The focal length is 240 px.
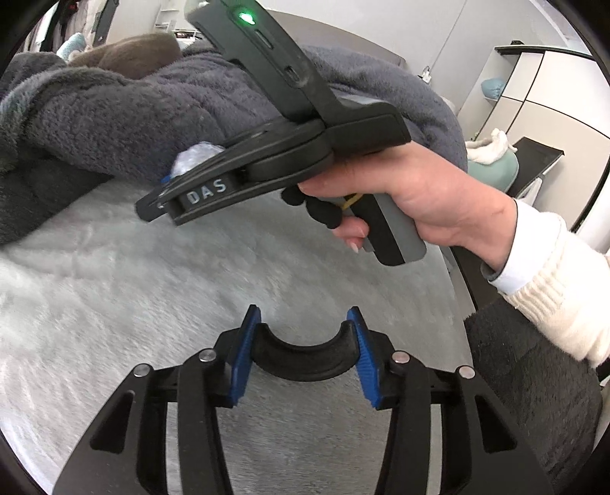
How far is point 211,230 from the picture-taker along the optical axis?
17.6 centimetres

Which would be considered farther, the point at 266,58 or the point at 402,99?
the point at 402,99

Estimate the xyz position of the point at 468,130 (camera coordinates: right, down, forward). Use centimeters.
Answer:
(138.4, -102.8, 139.9)

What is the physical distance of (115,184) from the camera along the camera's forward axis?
17.6 cm

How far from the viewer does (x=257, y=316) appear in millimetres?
113

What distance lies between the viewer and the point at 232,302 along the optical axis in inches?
5.30

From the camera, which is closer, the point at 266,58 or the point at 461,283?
the point at 266,58

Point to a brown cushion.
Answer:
(130, 53)

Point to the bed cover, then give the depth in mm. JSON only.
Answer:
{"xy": [134, 286], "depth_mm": 114}

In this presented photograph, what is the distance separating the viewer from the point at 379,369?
0.071 metres

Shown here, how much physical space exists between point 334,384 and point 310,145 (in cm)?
11.9

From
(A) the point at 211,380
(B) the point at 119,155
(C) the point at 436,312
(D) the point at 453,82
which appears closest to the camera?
(A) the point at 211,380

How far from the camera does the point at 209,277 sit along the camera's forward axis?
5.59 inches

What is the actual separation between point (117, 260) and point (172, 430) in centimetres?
11.3

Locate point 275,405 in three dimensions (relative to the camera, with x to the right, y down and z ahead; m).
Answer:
(-0.013, 0.074, 0.096)

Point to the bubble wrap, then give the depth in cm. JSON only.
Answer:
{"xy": [195, 158], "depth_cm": 13.3}

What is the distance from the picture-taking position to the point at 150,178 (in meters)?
0.179

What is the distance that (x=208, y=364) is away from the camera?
6.9 cm

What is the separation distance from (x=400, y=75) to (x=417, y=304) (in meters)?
0.303

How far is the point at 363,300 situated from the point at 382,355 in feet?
0.309
